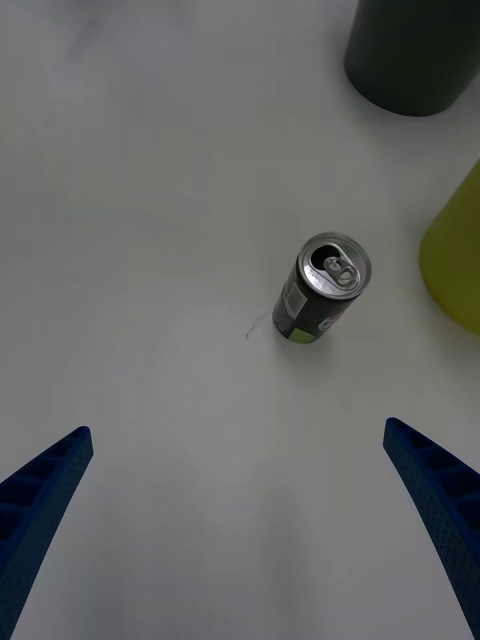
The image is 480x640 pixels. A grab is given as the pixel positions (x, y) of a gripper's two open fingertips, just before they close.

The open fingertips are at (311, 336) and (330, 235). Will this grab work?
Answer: Yes

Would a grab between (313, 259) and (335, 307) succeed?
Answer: No

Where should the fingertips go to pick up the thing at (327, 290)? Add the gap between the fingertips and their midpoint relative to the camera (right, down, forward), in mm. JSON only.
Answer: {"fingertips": [[282, 253], [360, 313]], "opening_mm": 74, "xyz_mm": [64, -30, 296]}

